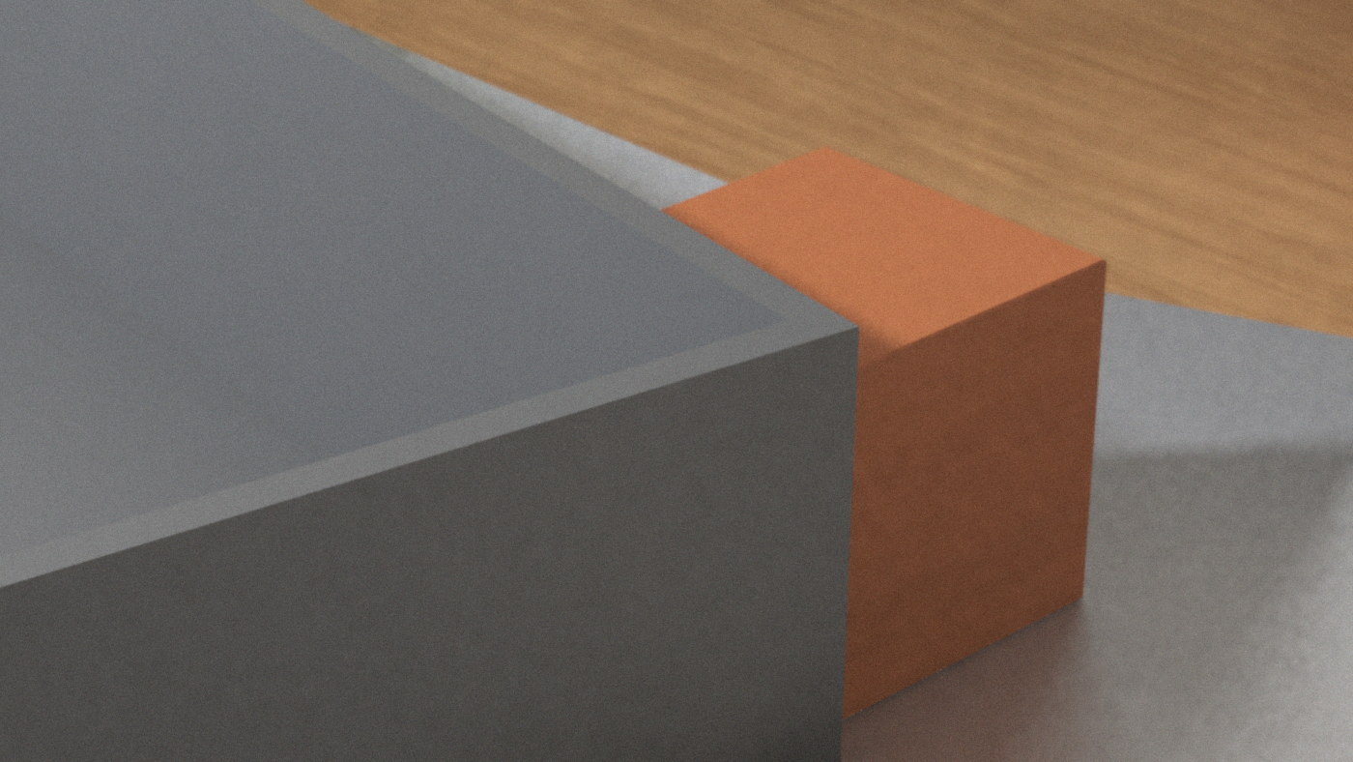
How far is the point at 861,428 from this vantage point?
0.593 m

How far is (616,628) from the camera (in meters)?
0.555

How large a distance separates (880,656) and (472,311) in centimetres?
8.1

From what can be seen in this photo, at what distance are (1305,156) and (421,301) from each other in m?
1.784

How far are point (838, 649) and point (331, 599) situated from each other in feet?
0.292

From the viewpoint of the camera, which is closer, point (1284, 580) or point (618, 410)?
point (618, 410)

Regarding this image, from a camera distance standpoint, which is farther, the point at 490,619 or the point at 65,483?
the point at 65,483

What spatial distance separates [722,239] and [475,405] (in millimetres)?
47

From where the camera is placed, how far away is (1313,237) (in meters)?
2.276

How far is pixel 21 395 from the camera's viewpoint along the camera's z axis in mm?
697

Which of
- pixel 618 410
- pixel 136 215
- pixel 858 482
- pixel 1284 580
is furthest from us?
pixel 136 215

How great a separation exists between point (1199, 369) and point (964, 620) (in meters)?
0.112

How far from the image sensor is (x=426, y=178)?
2.074 feet

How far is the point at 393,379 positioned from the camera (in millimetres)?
657

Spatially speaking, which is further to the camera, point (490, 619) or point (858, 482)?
point (858, 482)

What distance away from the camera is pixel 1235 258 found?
88.55 inches

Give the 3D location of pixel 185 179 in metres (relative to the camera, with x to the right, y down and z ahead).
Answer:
(-0.083, -0.034, 0.699)

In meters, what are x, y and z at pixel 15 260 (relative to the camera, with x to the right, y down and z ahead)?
(-0.118, -0.022, 0.745)

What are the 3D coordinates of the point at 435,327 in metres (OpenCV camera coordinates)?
(-0.037, -0.008, 0.642)

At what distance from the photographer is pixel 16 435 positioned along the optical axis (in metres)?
0.684

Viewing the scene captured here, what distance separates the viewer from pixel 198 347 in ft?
2.331

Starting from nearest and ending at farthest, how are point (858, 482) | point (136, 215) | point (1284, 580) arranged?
point (858, 482) → point (1284, 580) → point (136, 215)

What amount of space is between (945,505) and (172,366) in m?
0.159
